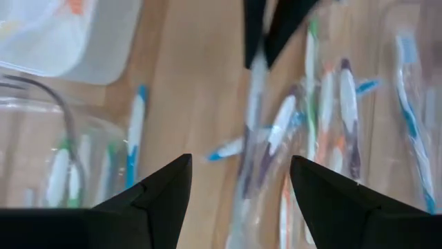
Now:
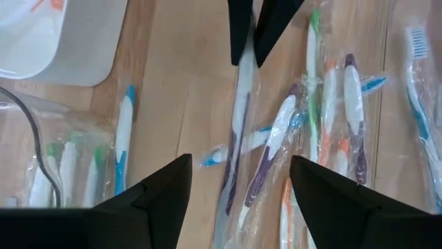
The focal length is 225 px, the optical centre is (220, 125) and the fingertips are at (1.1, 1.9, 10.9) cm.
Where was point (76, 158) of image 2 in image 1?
[91, 151]
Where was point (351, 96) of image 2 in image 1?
[346, 97]
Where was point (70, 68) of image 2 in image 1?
[88, 68]
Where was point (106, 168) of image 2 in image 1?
[119, 160]
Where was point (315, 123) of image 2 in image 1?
[313, 121]
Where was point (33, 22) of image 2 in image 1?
[56, 26]
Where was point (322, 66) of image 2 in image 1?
[320, 69]
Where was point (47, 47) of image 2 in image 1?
[69, 49]
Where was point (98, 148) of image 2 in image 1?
[111, 141]
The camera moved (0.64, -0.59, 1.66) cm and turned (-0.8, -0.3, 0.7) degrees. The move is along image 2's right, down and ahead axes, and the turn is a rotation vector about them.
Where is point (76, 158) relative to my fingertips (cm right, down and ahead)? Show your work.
Match in image 1: (91, 151)
Lens distortion: small
Without the rotation = (91, 151) rotated by (0.8, 0.3, -0.7) degrees = (93, 149)
Shift in x = 93 - 76 = 17 px
Pixels from centre = 93 - 220 = -127 px
Depth = (focal length * move right - pixels from centre * move ahead) / shift = (225 * 0.64 - (-127) * 1.66) / 17 = (144 - (-210.82)) / 17 = 354.82 / 17 = 20.9 cm
Right of the camera = (x - centre x) * depth / focal length = (76 - 220) * 20.9 / 225 = -13.4 cm
Down from the camera = (y - centre y) * depth / focal length = (158 - 125) * 20.9 / 225 = 3.1 cm
Offset = (right, down, depth) - fingertips = (-13.4, 3.1, 20.9) - (1.1, 1.9, 10.9) = (-14.5, 1.2, 10.0) cm
Between the fingers? no
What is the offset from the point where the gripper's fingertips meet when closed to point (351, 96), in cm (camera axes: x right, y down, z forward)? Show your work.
Match in image 1: (346, 97)
Lens distortion: small
Without the rotation = (346, 97) rotated by (0.8, 0.3, -0.7) degrees = (347, 92)
Shift in x = 347 - 351 = -4 px, too small to triangulate
Estimated depth ≈ 19.9 cm
Right of the camera = (x - centre x) * depth / focal length = (351 - 220) * 19.9 / 225 = 11.6 cm
Down from the camera = (y - centre y) * depth / focal length = (96 - 125) * 19.9 / 225 = -2.6 cm
Offset = (right, down, depth) - fingertips = (11.6, -2.6, 19.9) - (1.1, 1.9, 10.9) = (10.5, -4.5, 9.0) cm
Between the fingers? no
